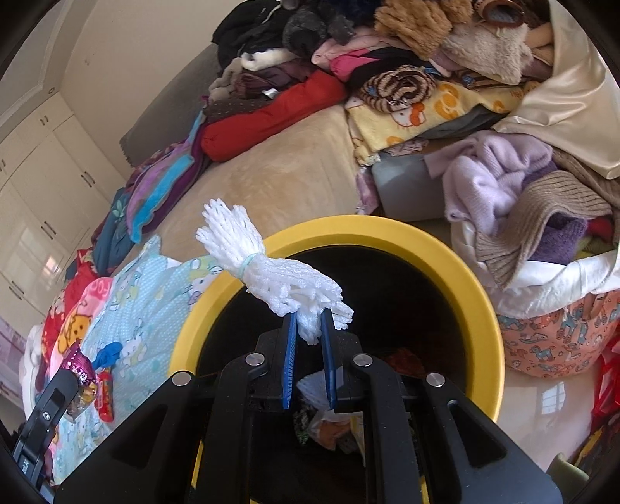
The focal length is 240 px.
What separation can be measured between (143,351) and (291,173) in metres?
0.429

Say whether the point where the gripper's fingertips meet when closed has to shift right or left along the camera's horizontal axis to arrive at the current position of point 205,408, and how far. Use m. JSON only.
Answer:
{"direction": "left", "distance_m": 0.036}

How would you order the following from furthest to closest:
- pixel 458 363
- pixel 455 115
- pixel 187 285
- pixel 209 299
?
pixel 455 115
pixel 187 285
pixel 209 299
pixel 458 363

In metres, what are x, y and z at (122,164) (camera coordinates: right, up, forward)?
(-2.278, 1.107, 2.095)

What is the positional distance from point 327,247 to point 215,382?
17.2cm

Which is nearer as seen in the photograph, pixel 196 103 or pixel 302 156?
pixel 302 156

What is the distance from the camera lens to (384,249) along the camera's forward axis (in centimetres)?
19.0

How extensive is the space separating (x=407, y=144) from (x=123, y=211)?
44.25 inches

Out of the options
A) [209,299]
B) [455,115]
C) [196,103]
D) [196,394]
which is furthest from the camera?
[196,103]

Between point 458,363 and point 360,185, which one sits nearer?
point 458,363

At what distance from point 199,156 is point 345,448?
0.928 m

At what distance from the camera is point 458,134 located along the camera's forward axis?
19.22 inches

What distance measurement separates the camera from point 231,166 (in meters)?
0.655

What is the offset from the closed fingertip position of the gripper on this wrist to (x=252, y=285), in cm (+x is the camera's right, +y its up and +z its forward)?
(-3.5, 1.8, 1.2)

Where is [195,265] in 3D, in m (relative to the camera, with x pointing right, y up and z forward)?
(-0.169, -0.016, 0.328)

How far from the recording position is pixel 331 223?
218 millimetres

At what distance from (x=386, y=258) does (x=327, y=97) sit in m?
0.634

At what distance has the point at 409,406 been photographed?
0.063 m

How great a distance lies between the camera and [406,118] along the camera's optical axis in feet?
1.718

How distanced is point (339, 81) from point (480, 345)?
76.6 cm

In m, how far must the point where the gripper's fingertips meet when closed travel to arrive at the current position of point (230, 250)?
0.075

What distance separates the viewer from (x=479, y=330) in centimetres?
10.4

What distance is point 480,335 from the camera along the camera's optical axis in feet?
0.334

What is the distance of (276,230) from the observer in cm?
38.5

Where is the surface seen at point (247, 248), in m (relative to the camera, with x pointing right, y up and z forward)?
(-0.042, 0.005, 0.161)

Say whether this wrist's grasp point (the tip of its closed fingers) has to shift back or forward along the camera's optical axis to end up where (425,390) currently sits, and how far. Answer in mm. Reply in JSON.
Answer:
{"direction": "back", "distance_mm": 69}

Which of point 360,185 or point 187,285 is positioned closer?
point 187,285
